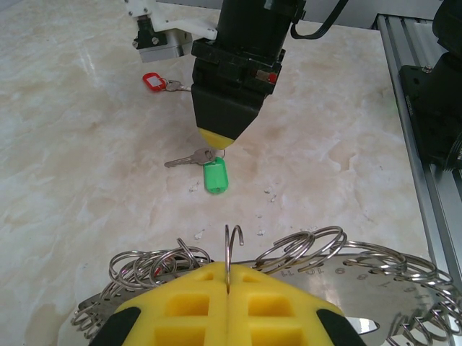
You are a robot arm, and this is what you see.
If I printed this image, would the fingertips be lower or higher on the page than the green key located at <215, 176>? Lower.
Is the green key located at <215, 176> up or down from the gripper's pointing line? Down.
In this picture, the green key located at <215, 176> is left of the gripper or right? Left!
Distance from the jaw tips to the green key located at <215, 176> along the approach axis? 18.5 cm forward.
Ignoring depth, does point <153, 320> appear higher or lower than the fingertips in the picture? Lower.
